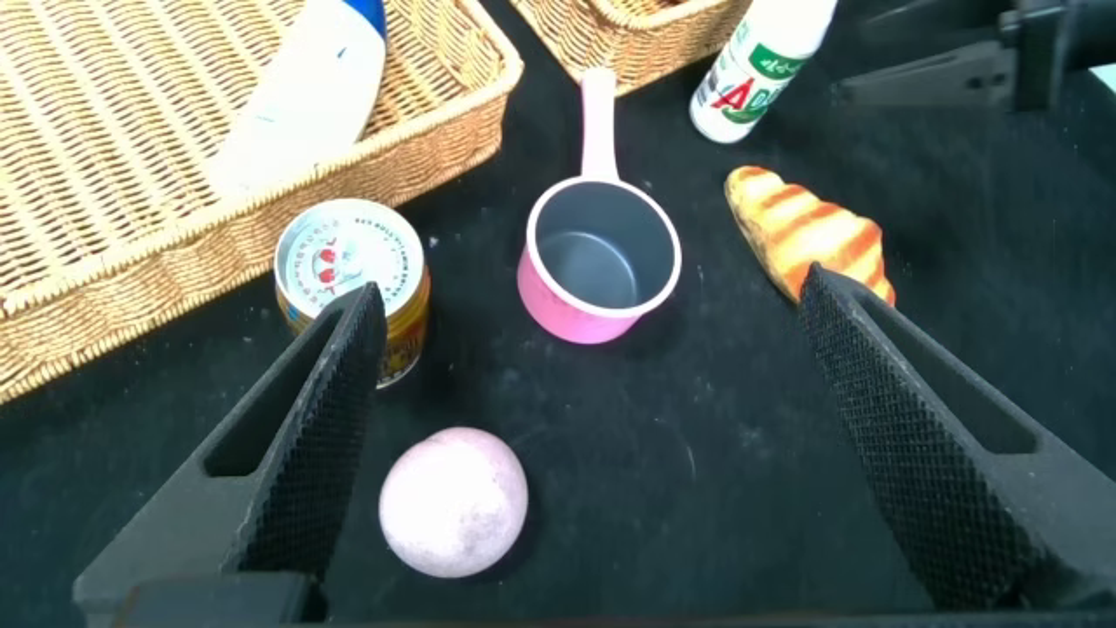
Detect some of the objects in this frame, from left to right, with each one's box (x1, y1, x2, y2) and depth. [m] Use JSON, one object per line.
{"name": "wicker basket", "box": [0, 0, 521, 401], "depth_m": 0.320}
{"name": "white and blue object", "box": [208, 0, 385, 197], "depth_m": 0.324}
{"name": "gold tin can", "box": [274, 199, 431, 387], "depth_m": 0.239}
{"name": "pink round ball", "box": [378, 427, 528, 577], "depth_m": 0.246}
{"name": "wicker basket", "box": [511, 0, 750, 94], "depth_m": 0.384}
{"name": "pink saucepan", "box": [518, 68, 680, 344], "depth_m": 0.360}
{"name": "white plastic bottle", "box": [689, 0, 837, 143], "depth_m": 0.350}

